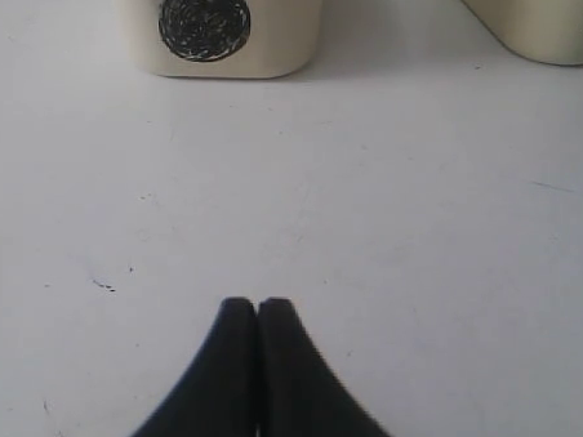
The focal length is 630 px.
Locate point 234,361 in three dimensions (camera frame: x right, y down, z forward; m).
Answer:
(-0.008, 0.020, 0.092)

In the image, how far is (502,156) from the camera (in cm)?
42.5

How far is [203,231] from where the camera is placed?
14.17 inches

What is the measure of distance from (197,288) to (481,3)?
0.391m

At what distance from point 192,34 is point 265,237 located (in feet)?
0.609

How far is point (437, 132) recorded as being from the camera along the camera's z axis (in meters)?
0.445

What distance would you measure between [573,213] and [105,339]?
0.272 m

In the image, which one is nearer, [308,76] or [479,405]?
[479,405]

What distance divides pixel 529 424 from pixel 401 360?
5.6 centimetres

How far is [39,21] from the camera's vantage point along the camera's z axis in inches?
22.20

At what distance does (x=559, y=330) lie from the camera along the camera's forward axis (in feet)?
1.044

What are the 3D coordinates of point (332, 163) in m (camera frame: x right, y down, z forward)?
(0.026, -0.036, 0.414)

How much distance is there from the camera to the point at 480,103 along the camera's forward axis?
0.473 metres

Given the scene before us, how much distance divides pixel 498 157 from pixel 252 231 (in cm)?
17.5

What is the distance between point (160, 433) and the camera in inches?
2.96

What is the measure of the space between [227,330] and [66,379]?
21.0 cm

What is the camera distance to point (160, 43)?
0.463 metres

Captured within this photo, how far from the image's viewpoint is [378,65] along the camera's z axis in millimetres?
516

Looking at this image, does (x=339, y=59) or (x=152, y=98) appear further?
(x=339, y=59)

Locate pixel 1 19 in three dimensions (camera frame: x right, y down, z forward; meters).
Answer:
(-0.268, -0.184, 0.565)

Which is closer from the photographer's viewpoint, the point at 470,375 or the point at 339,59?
the point at 470,375

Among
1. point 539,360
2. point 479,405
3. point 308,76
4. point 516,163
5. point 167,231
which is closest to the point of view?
point 479,405

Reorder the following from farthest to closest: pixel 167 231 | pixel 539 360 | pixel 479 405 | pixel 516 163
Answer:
pixel 516 163 > pixel 167 231 > pixel 539 360 > pixel 479 405
